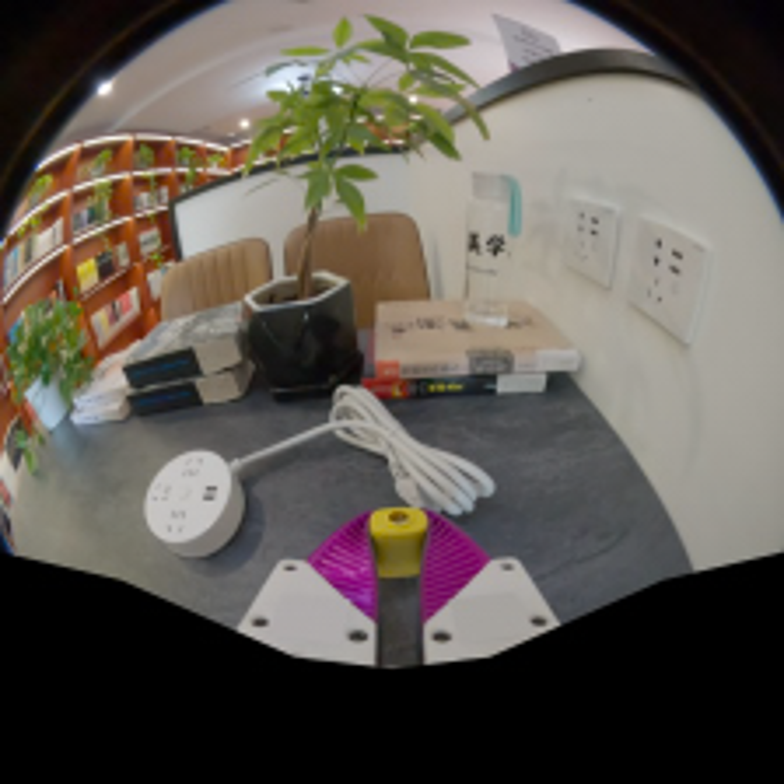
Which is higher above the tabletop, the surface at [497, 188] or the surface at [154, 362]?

The surface at [497, 188]

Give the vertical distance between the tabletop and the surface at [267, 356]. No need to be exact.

6 cm

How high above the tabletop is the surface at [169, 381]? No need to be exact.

4 cm

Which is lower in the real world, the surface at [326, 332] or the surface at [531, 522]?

The surface at [531, 522]

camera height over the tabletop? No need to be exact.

21 cm

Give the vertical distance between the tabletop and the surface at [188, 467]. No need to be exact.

3 cm

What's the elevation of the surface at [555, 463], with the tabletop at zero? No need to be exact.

0 cm

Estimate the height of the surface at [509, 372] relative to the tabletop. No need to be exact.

3 cm

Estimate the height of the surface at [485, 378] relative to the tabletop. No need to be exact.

2 cm

